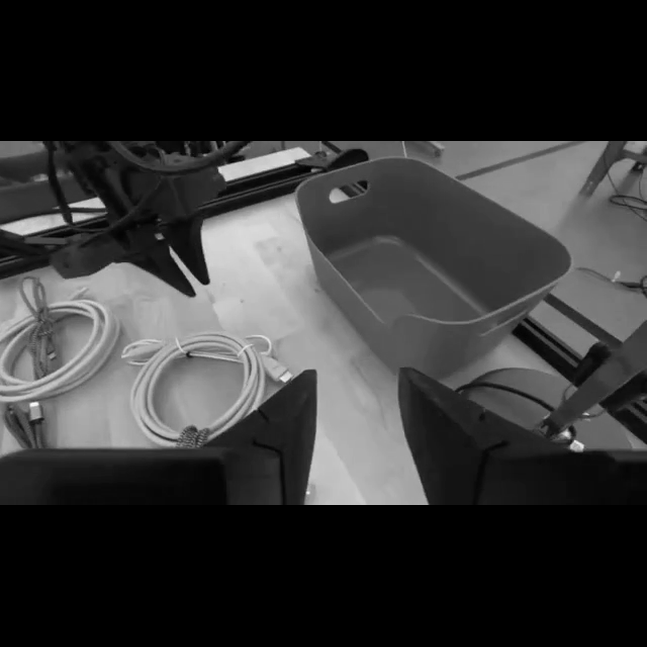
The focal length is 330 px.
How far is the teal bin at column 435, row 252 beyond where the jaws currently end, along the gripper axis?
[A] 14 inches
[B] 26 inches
A
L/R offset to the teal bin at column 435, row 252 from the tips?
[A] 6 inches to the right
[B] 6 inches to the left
A
